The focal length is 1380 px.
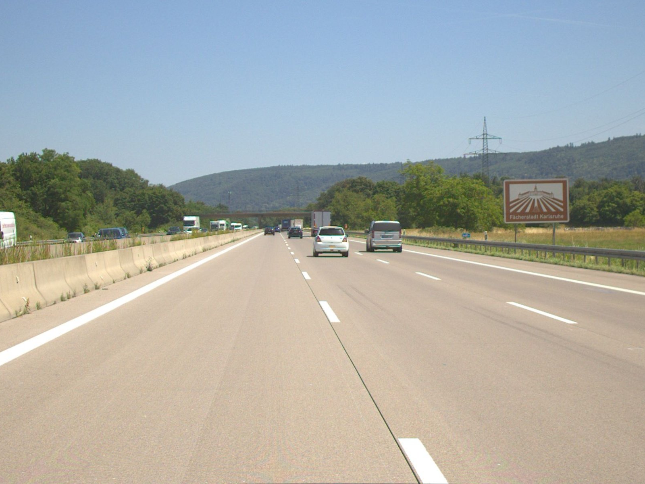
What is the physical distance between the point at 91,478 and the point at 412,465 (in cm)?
203

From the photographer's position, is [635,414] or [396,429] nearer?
[396,429]

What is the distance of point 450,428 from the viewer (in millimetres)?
10546

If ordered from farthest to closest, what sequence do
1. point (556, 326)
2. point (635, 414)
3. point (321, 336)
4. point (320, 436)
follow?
point (556, 326) → point (321, 336) → point (635, 414) → point (320, 436)

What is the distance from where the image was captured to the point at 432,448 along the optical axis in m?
9.57

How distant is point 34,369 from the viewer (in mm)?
14507

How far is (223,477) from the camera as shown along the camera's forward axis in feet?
27.6

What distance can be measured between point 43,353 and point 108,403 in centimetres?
479

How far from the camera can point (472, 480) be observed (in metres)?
8.42

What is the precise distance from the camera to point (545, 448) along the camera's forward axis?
31.6ft

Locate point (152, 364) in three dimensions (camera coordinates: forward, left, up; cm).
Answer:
(1525, 188, -133)

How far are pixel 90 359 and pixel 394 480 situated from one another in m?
7.88

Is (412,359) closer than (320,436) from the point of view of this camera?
No

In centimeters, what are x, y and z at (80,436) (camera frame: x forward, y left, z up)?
(1001, 175, -139)

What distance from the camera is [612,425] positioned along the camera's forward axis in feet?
35.3

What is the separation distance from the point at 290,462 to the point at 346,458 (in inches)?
14.5

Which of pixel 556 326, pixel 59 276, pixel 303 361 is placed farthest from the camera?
pixel 59 276

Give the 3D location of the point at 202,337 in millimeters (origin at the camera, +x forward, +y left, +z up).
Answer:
(18804, 1629, -1295)

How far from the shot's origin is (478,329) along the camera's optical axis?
20.6 meters

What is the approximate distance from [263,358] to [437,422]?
5.45 m

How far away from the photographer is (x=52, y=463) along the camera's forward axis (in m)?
8.90

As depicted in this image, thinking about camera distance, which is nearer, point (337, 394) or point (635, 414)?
point (635, 414)

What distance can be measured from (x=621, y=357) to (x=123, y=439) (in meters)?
8.10
